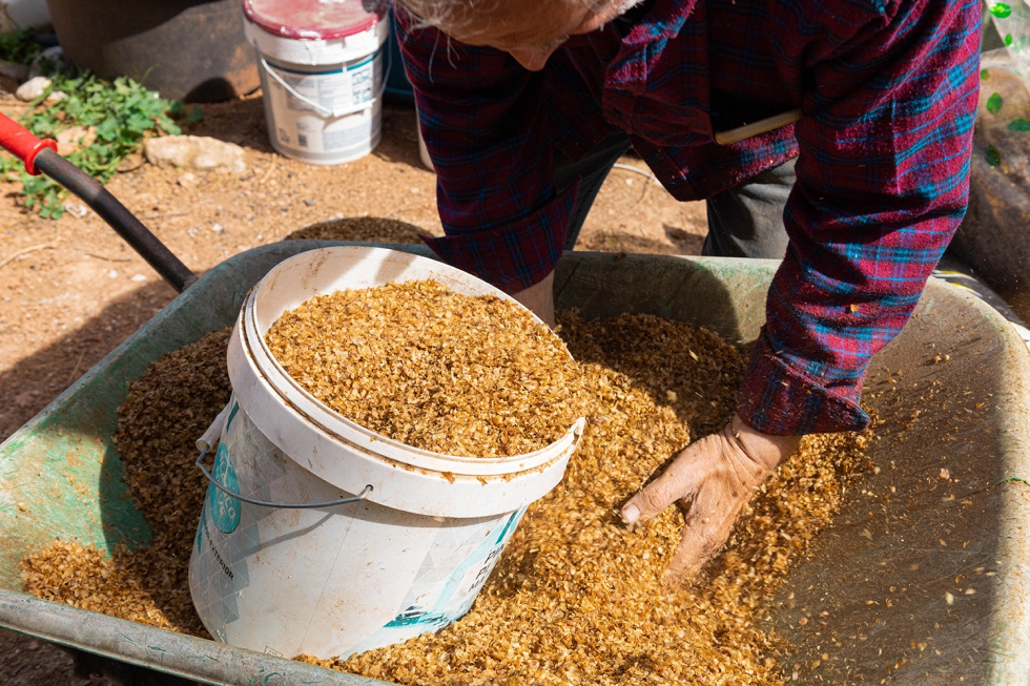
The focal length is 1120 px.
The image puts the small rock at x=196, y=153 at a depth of 216.5 centimetres.
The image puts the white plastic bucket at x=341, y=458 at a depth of 87.5 centimetres.
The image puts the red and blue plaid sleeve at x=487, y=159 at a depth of 115.3 centimetres.
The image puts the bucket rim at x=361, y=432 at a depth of 87.0 centimetres.
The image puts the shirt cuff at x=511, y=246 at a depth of 117.6 centimetres.
